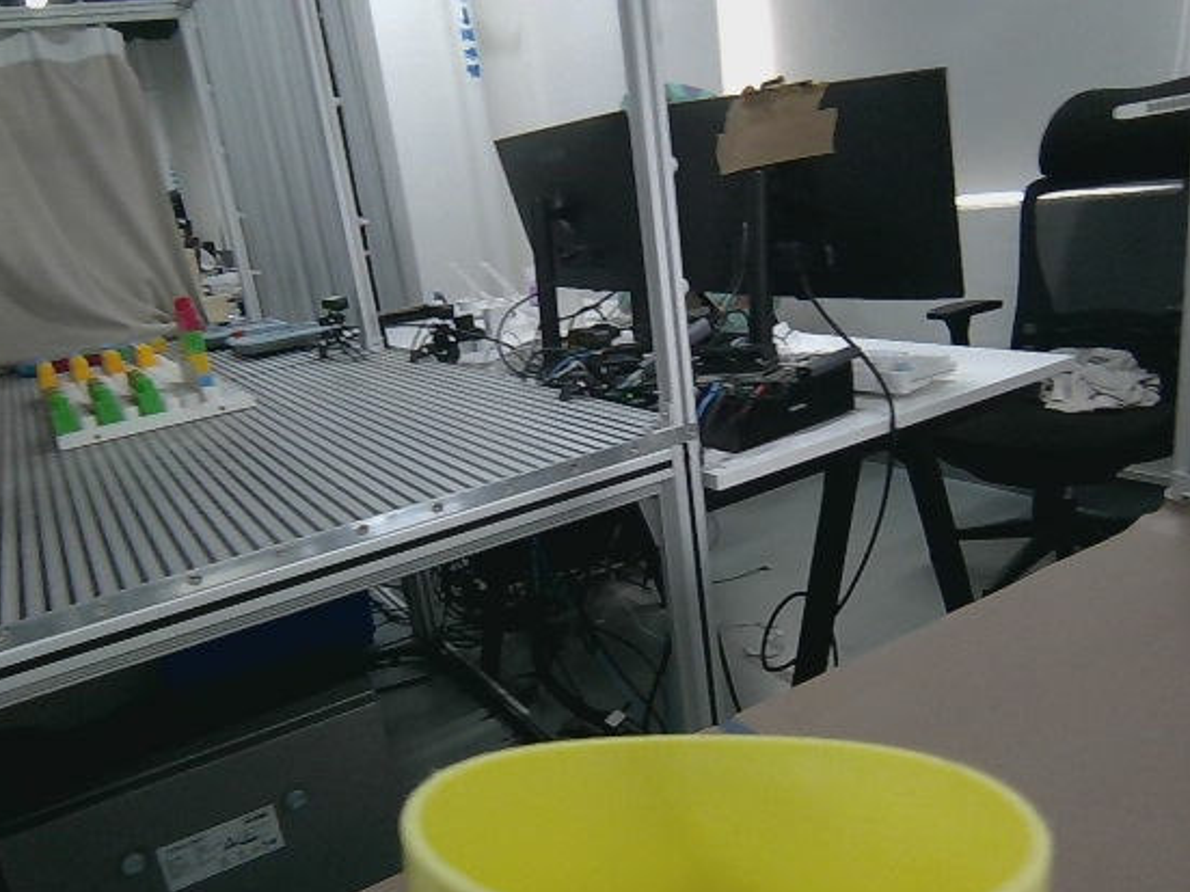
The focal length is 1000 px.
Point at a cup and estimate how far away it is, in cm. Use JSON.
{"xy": [644, 884], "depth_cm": 14.3}
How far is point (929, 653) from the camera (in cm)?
59.3
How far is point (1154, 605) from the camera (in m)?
0.619
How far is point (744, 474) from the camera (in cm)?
115.8
